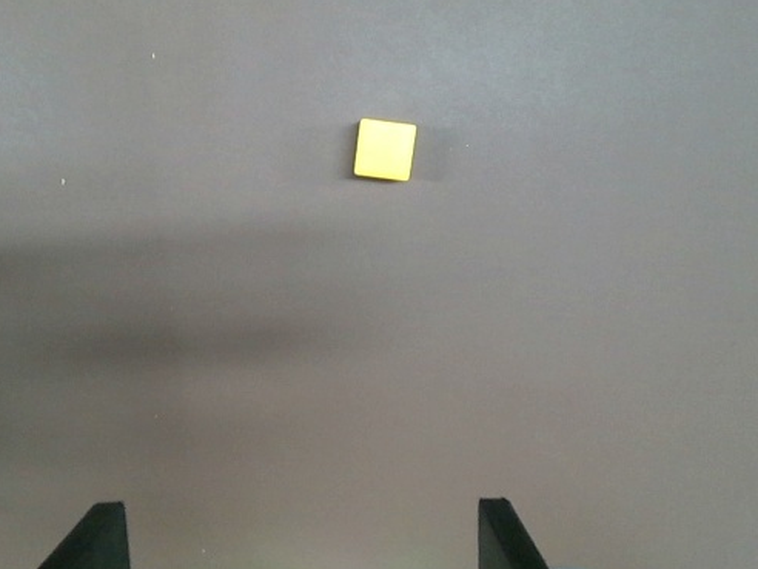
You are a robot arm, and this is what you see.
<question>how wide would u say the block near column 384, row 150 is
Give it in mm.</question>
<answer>52 mm</answer>
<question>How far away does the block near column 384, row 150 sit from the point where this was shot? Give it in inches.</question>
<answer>21.2 in</answer>
